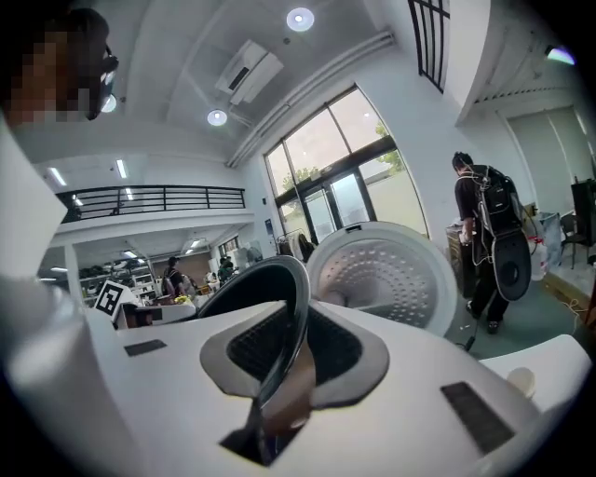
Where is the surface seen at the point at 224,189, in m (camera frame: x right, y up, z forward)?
(-2.553, 1.577, 4.493)

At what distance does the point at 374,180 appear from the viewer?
2.56 meters

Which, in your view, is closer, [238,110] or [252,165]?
[238,110]

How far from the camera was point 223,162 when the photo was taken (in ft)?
15.35

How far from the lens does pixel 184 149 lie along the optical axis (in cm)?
358.3

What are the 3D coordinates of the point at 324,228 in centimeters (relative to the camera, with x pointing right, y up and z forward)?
(65.1, 15.1, 346.1)

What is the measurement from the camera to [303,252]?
128.57 inches

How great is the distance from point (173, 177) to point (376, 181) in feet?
17.94

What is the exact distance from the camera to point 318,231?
3.60 m

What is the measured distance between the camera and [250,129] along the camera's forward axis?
4005 mm

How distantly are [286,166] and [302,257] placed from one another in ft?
8.86

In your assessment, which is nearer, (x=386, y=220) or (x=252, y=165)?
(x=386, y=220)

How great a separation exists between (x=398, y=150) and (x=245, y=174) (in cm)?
478.0

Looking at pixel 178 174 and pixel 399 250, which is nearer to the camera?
pixel 399 250

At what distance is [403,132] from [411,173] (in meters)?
0.77

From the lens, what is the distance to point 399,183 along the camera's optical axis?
2.28 m

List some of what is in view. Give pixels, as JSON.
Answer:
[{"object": "small cup", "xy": [521, 381]}, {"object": "cooker lid", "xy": [386, 275]}, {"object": "backpack", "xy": [500, 200]}]

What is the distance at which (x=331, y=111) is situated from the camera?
2.83 m
